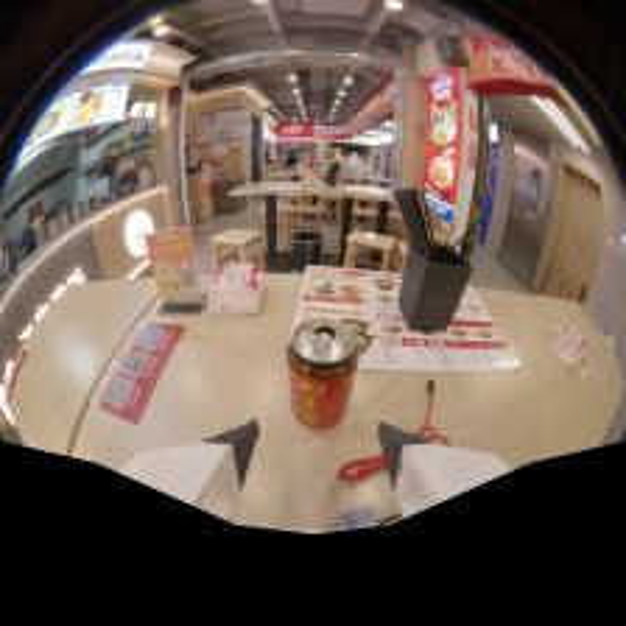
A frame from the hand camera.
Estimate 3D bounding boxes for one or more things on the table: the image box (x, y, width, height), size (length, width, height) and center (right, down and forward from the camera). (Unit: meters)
red soda can: [288, 319, 70, 111]; [0.054, 0.054, 0.113]; [0.006, 0.070, 0.228] m

